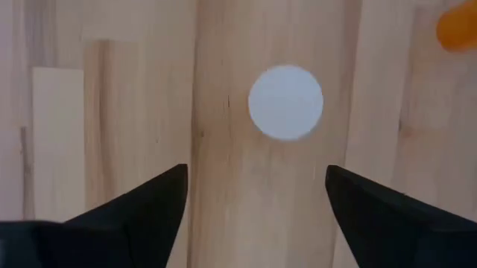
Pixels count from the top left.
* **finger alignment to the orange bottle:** Right: 0.164 m / up: 0.076 m.
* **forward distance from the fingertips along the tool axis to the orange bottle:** 0.115 m.
